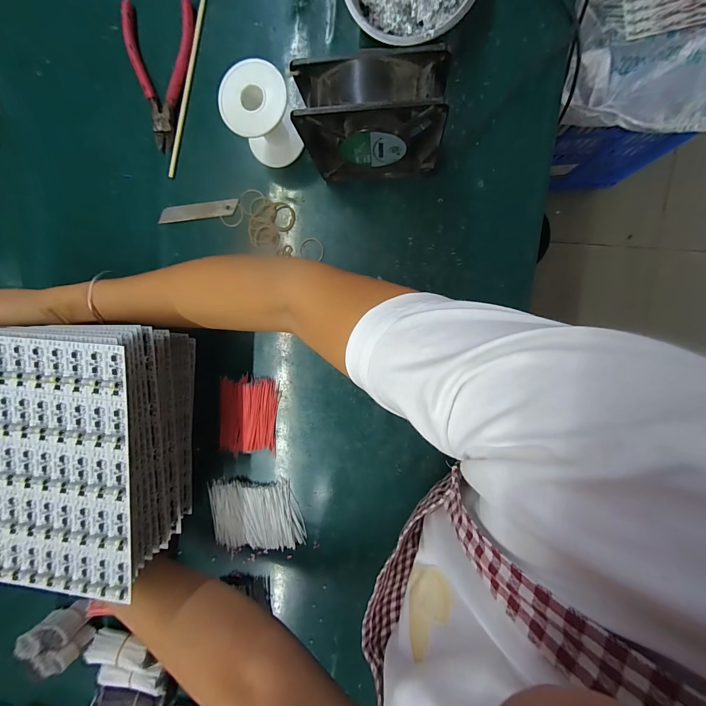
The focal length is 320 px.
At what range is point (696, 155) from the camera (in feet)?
2.983

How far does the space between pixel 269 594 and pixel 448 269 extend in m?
0.478

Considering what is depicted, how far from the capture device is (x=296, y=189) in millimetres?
360

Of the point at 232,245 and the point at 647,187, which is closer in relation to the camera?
the point at 232,245

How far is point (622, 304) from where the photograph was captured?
3.199 ft

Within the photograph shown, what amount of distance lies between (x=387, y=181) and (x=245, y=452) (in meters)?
0.361

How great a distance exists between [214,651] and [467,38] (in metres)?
0.669

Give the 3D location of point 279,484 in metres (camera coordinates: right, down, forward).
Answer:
(-0.095, 0.170, 0.409)

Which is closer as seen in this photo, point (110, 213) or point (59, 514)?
point (59, 514)

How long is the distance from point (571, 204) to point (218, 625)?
1226mm

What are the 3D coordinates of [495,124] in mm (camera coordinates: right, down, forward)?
(146, -235, 327)

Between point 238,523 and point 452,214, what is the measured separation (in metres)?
0.459

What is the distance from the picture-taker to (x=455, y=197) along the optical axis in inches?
13.48

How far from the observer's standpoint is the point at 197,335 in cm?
40.3

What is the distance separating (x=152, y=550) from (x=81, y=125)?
0.496 metres

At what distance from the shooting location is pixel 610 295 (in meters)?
0.984

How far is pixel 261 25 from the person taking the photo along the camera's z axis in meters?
0.346

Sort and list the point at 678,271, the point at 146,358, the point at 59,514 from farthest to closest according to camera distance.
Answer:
the point at 678,271
the point at 146,358
the point at 59,514

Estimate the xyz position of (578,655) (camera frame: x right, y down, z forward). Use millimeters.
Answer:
(87, 116, 122)

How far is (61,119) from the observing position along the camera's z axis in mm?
385

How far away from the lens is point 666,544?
0.094 m

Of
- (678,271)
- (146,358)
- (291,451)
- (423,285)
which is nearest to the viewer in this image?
(146,358)

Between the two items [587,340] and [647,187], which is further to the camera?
[647,187]
